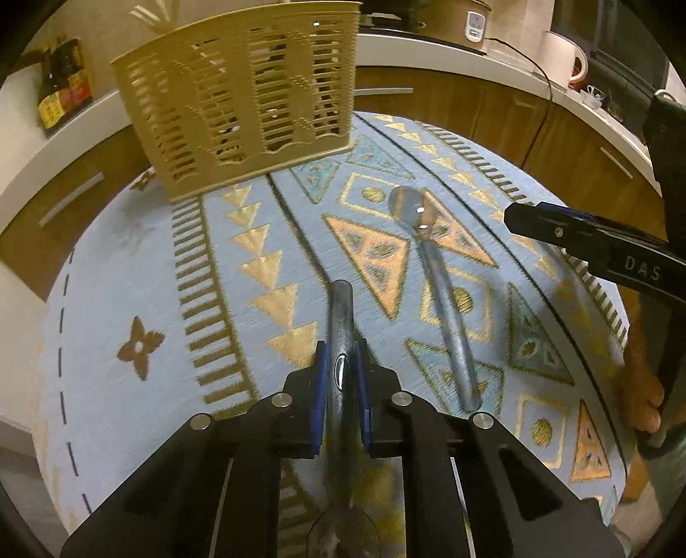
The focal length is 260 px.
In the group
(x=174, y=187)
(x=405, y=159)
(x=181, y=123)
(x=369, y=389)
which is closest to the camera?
(x=369, y=389)

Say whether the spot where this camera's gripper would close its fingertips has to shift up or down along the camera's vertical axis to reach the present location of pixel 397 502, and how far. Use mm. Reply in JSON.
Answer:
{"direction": "down", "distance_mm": 67}

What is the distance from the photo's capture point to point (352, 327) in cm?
13.6

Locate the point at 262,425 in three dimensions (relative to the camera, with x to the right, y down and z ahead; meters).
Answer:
(-0.023, 0.040, 0.064)

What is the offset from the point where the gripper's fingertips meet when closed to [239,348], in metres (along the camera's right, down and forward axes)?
(-0.055, -0.001, 0.000)

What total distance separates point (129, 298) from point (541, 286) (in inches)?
11.82

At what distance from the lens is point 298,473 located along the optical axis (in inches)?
3.89

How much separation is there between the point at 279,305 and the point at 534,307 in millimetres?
166

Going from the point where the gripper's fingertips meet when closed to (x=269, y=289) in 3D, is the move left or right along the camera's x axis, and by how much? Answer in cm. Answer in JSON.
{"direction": "left", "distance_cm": 4.2}

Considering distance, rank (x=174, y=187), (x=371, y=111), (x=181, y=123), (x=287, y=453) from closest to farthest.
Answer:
(x=287, y=453), (x=181, y=123), (x=174, y=187), (x=371, y=111)

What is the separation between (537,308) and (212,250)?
22.8cm

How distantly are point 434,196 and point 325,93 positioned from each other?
0.122m

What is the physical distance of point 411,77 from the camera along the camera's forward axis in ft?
1.045

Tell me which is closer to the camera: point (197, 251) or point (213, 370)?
point (213, 370)

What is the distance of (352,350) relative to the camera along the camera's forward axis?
0.128m

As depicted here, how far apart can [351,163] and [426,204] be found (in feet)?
0.251

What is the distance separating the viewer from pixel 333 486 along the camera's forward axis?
0.096m

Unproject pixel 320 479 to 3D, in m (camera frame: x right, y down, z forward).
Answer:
(-0.010, 0.090, 0.098)

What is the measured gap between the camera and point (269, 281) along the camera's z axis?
0.152 meters

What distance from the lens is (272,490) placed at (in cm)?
4.6

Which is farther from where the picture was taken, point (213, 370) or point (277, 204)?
point (277, 204)

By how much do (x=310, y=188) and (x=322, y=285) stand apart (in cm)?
8.9

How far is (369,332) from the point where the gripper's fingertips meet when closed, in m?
0.019

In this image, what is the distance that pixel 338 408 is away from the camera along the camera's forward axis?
4.42 inches

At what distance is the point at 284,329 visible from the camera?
13.7cm

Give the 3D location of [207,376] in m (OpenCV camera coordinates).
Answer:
(-0.072, 0.049, 0.121)

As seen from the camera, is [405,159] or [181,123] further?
[405,159]
